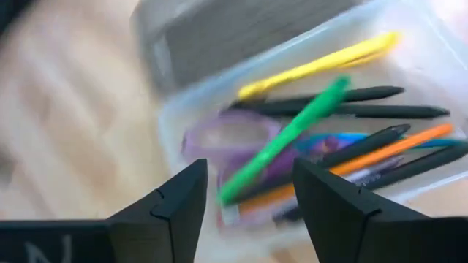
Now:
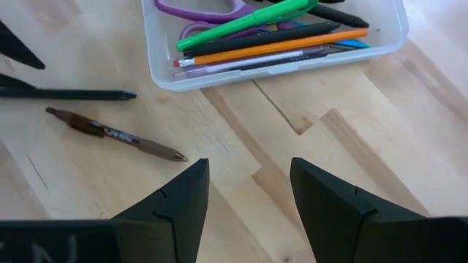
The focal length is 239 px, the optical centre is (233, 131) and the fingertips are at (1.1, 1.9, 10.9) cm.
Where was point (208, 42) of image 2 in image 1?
[248, 186]
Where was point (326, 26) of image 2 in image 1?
[392, 134]
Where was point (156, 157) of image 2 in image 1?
out of view
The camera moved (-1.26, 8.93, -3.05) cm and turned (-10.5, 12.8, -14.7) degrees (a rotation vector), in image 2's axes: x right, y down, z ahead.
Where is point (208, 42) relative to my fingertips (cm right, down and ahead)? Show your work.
Same point in image 1: (248, 186)
Lens distortion: small
With the camera's turn undone = (248, 186) rotated by (10.5, -12.8, 14.7) degrees = (186, 137)
Disparity in y = 137 - 42 = 95 px
Pixels from centre = 137 - 131 = 6 px
Depth = (focal length * move down - pixels from centre * move ahead) / disparity = (239 * 8.93 - 6 * (-3.05)) / 95 = (2134.27 - (-18.3)) / 95 = 2152.57 / 95 = 22.7 cm
Right of the camera = (x - centre x) * depth / focal length = (208 - 233) * 22.7 / 239 = -2.4 cm
Down from the camera = (y - centre y) * depth / focal length = (42 - 131) * 22.7 / 239 = -8.5 cm
Offset = (right, down, depth) - fingertips = (-2.4, -8.5, 22.7) - (1.1, 1.9, 10.9) = (-3.5, -10.4, 11.8) cm
Between the fingers? no
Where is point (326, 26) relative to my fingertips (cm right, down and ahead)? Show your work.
Same point in image 1: (392, 134)
Lens distortion: small
With the camera's turn undone = (392, 134) rotated by (10.5, -12.8, 14.7) degrees = (324, 122)
Disparity in y = 122 - 26 = 96 px
Pixels from centre = 122 - 131 = -9 px
Depth = (focal length * move down - pixels from centre * move ahead) / disparity = (239 * 8.93 - (-9) * (-3.05)) / 96 = (2134.27 - 27.45) / 96 = 2106.82 / 96 = 21.9 cm
Right of the camera = (x - centre x) * depth / focal length = (326 - 233) * 21.9 / 239 = 8.5 cm
Down from the camera = (y - centre y) * depth / focal length = (26 - 131) * 21.9 / 239 = -9.6 cm
Offset = (right, down, depth) - fingertips = (8.5, -9.6, 21.9) - (1.1, 1.9, 10.9) = (7.4, -11.5, 11.0) cm
Between the fingers? no
